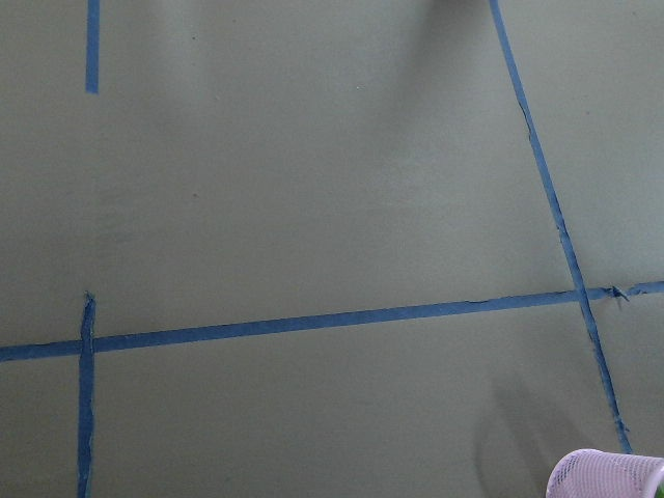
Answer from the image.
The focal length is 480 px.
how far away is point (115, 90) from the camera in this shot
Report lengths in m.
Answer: 0.403
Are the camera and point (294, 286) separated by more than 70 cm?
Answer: no
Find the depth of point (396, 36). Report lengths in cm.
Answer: 48.0
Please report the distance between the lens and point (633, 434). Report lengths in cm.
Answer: 39.3
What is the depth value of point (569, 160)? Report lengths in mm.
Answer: 472
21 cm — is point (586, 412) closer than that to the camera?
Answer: no
